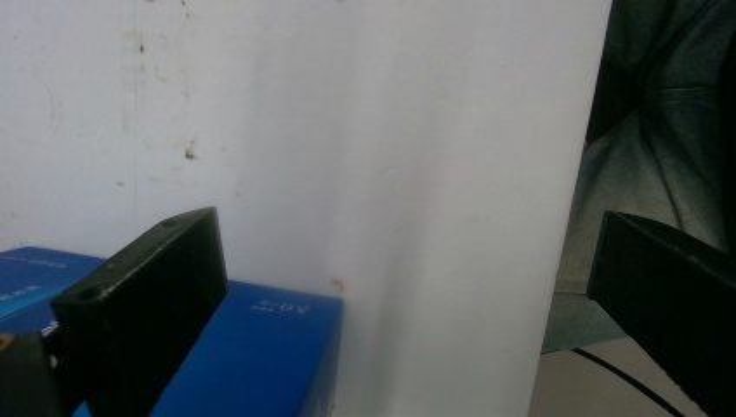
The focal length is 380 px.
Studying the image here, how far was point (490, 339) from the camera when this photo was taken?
10.25 inches

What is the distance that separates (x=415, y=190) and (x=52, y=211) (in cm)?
26.6

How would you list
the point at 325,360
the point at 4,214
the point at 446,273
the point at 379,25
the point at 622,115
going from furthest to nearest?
1. the point at 622,115
2. the point at 4,214
3. the point at 446,273
4. the point at 379,25
5. the point at 325,360

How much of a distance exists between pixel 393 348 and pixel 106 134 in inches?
9.91

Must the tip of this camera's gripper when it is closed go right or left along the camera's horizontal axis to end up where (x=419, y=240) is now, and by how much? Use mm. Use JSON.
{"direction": "right", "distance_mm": 25}

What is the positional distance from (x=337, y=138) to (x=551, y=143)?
0.136 m

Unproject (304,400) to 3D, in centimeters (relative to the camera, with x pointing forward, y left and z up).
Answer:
(16.4, 2.8, -8.4)

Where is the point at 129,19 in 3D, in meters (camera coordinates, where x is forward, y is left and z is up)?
(0.248, 0.159, 0.125)

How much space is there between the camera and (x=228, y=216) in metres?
0.264

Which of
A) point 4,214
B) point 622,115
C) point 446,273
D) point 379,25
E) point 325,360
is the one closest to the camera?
point 325,360

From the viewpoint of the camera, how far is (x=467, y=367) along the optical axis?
265mm

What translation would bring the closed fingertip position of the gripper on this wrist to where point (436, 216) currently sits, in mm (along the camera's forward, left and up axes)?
(137, -36, 2)

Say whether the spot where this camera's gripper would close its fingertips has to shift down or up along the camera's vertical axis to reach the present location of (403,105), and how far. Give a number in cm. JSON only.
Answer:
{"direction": "up", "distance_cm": 7.4}

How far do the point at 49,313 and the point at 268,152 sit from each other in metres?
0.147

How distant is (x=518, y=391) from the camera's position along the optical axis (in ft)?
0.868

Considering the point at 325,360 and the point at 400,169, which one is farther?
the point at 400,169

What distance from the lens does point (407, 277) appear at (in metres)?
0.259

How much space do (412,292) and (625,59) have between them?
1.113 feet

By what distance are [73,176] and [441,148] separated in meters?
0.262

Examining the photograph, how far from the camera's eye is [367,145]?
0.810 ft

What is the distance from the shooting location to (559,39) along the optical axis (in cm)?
22.6

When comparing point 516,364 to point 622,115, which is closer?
point 516,364

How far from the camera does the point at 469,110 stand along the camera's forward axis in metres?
0.238

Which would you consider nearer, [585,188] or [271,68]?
[271,68]

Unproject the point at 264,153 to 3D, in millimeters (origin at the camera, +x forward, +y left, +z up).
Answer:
(254, 70, 37)

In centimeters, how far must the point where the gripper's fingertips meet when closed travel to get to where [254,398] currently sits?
10.3

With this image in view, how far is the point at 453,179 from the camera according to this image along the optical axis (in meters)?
0.246
